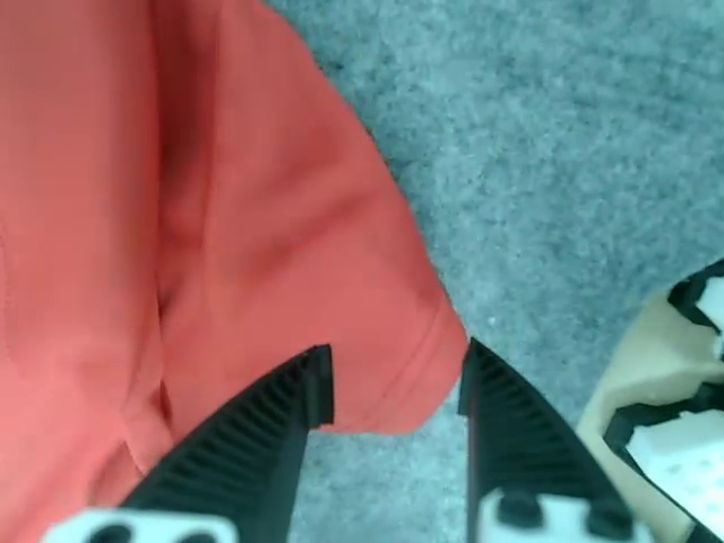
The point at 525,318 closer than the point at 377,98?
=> no
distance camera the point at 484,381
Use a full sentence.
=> The camera's distance to the point at 484,381 comes out to 11 centimeters.
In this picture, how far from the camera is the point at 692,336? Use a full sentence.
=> Relative to the camera, the point at 692,336 sits at a depth of 17 centimeters.
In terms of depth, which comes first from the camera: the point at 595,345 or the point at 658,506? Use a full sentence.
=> Of the point at 595,345 and the point at 658,506, the shallower in depth is the point at 595,345.
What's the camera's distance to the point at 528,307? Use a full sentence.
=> The point at 528,307 sits 16 centimeters from the camera.
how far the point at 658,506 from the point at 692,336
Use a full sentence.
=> A string stretched from the point at 658,506 to the point at 692,336 would measure 7 centimeters.
